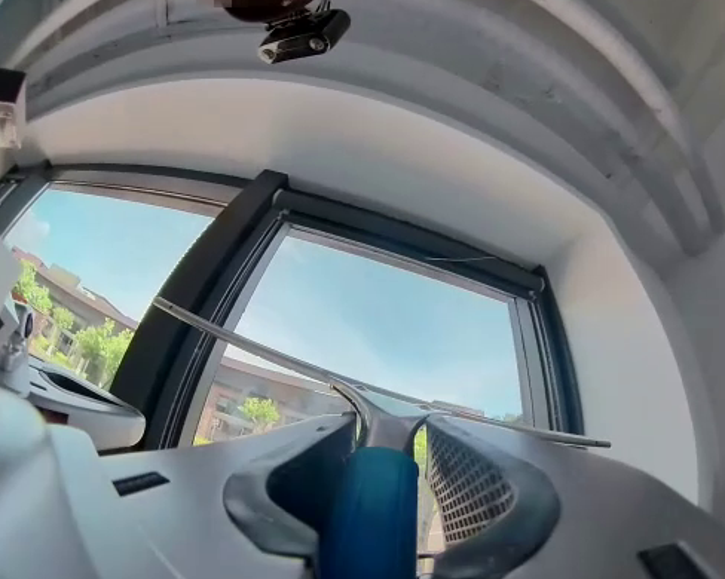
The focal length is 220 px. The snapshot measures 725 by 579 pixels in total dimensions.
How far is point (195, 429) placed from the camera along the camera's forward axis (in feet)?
1.028

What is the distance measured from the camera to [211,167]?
56.9 centimetres

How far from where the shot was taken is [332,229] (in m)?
0.529

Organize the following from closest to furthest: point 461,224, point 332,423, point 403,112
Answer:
1. point 332,423
2. point 403,112
3. point 461,224

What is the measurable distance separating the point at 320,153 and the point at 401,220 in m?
0.267

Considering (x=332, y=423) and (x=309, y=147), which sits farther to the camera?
(x=309, y=147)

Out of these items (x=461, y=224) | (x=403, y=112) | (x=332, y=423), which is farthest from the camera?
(x=461, y=224)

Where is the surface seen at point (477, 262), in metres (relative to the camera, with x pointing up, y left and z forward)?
(0.078, -0.307, 0.558)

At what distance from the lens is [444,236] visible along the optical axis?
1.905 ft

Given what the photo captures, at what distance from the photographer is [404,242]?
0.545 metres

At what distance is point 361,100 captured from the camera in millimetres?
386

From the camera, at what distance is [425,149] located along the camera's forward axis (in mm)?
439

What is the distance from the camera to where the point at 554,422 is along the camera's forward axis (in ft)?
1.205

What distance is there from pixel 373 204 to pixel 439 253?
0.215 meters

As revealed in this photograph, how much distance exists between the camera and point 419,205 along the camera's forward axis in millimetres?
557

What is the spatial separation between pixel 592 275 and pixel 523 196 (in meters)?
0.271

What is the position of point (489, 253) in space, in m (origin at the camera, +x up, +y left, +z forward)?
(0.113, -0.368, 0.596)

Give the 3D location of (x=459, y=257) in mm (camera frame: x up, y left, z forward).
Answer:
(87, -253, 555)

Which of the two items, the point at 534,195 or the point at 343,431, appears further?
the point at 534,195

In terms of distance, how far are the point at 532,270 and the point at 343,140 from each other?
66.7 cm

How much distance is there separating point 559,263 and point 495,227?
239 millimetres

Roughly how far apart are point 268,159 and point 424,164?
38.8cm

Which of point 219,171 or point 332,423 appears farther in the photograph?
point 219,171
